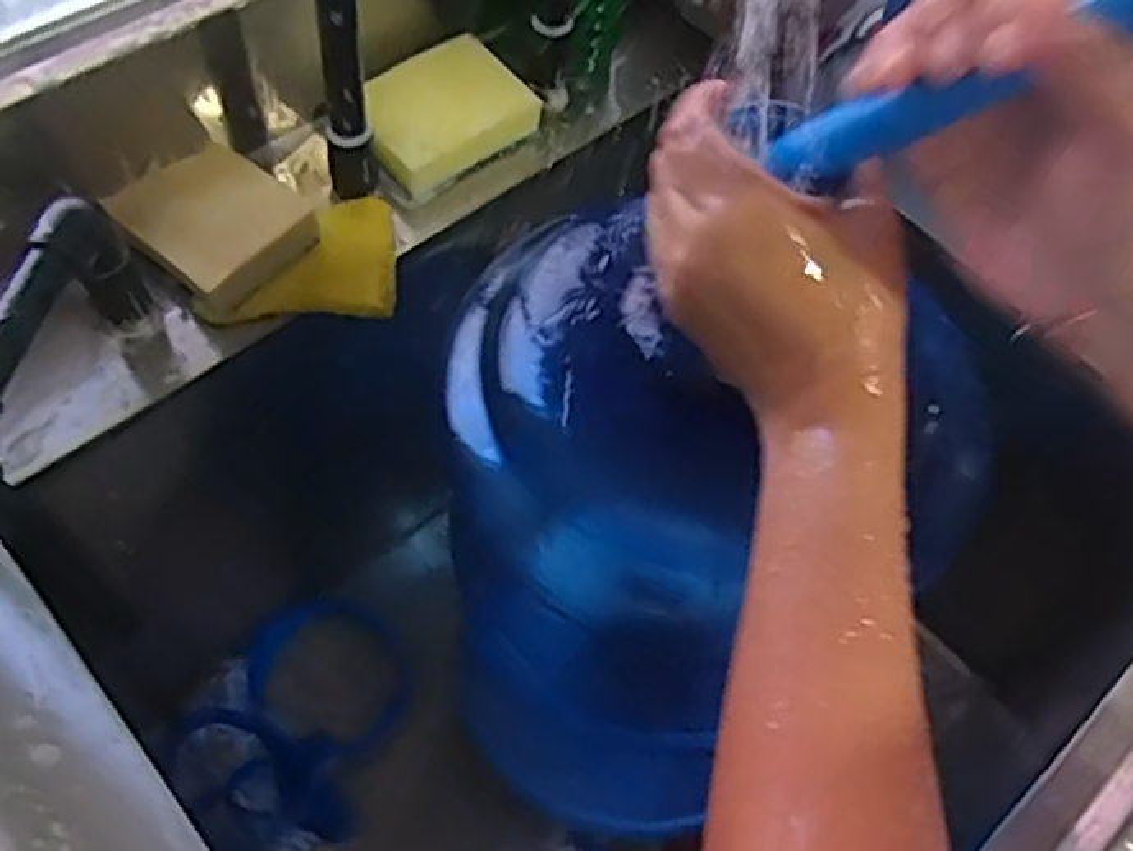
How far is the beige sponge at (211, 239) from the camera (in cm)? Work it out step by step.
Endpoints: (159, 167), (270, 278)
Physical span ≈ 8.7 cm
Apparent span = √((270 − 159)² + (278 − 167)²) = 157 px
Focal length ≈ 1000 px
Distance from the camera = focal length × physical span ÷ apparent span = 1000 × 8.7 ÷ 157 = 55.4 cm
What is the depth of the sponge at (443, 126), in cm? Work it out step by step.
Endpoints: (377, 158), (515, 75)
Physical span ≈ 9.9 cm
Apparent span = √((515 − 377)² + (158 − 75)²) = 161 px
Distance from the camera = focal length × physical span ÷ apparent span = 1000 × 9.9 ÷ 161 = 61.5 cm
